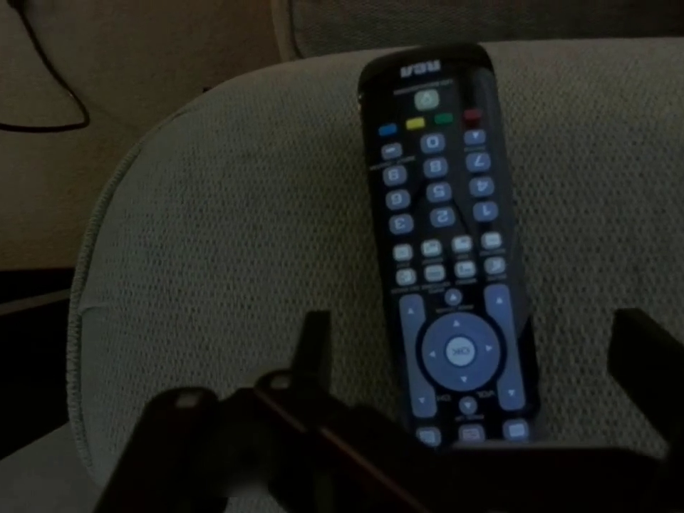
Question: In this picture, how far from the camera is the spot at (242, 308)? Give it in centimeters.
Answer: 21.5 centimeters.

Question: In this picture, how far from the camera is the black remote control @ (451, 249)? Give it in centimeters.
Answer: 17.4 centimeters.

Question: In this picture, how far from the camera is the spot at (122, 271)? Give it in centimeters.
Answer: 23.7 centimeters.

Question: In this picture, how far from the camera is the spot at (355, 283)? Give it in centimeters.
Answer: 20.4 centimeters.

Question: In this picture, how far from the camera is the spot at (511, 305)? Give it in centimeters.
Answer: 16.7 centimeters.

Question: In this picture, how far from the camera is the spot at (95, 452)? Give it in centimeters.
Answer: 25.4 centimeters.

